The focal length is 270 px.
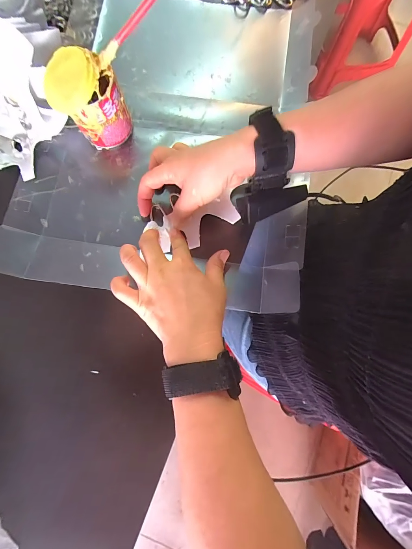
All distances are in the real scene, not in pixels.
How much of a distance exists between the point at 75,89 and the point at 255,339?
0.380 meters

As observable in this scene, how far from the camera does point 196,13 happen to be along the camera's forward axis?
1.259 feet

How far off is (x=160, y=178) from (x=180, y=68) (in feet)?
0.669

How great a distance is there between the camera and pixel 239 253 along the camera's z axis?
0.377 meters

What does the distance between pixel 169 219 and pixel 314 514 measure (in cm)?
103.1

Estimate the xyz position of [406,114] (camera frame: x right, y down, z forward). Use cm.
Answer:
(16.2, -13.0, 21.5)

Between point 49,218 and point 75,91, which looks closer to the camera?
point 75,91

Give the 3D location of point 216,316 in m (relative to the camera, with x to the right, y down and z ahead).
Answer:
(0.009, 0.037, 0.235)

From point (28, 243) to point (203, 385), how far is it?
267 mm

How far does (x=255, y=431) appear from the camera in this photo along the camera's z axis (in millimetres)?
960

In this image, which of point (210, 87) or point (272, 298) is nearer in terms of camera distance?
point (272, 298)

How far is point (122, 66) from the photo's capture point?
36.8 cm

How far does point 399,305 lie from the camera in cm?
13.7

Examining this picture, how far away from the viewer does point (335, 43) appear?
1.033 metres

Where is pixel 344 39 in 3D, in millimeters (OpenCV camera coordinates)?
(540, -916, 1033)

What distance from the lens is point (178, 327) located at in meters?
0.223

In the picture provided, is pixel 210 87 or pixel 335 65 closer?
pixel 210 87

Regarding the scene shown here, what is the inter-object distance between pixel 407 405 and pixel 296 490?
1.037m

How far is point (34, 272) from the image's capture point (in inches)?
11.81

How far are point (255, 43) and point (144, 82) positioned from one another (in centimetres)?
17.0

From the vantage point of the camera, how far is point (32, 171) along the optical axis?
0.329m

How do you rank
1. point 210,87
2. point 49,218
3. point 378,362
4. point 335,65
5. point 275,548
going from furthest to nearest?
point 335,65, point 210,87, point 49,218, point 275,548, point 378,362

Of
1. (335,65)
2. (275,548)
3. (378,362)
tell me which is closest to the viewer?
(378,362)
